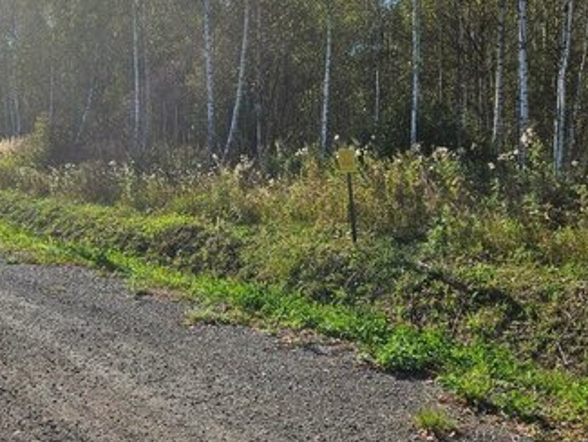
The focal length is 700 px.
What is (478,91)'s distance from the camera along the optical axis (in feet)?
85.6

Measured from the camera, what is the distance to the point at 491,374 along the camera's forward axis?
5290 mm

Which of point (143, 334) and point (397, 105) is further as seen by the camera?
point (397, 105)

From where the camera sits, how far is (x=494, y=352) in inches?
230

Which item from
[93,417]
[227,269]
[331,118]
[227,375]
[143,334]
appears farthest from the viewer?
[331,118]

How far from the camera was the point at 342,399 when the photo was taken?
4.66 m

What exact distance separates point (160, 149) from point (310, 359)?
12219 millimetres

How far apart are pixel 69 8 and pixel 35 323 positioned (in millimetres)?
22888

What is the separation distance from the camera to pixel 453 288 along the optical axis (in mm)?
6822

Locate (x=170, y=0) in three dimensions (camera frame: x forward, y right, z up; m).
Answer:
(25.62, -4.54, 8.06)

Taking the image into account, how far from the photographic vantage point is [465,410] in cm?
452

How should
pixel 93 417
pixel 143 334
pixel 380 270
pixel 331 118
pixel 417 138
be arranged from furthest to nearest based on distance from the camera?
pixel 331 118
pixel 417 138
pixel 380 270
pixel 143 334
pixel 93 417

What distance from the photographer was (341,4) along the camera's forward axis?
2268 cm

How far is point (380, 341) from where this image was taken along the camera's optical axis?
19.6 ft

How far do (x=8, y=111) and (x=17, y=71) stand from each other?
5772 millimetres

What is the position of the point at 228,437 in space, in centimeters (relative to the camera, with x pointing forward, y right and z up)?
(397, -37, -123)

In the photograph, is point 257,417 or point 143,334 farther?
point 143,334

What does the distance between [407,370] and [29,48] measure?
2705 cm

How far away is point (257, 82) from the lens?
27734mm

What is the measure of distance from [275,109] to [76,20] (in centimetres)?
979

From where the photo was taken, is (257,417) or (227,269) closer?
(257,417)

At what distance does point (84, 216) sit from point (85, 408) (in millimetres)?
8471

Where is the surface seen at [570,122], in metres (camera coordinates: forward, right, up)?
(24.04, 9.05, 3.24)
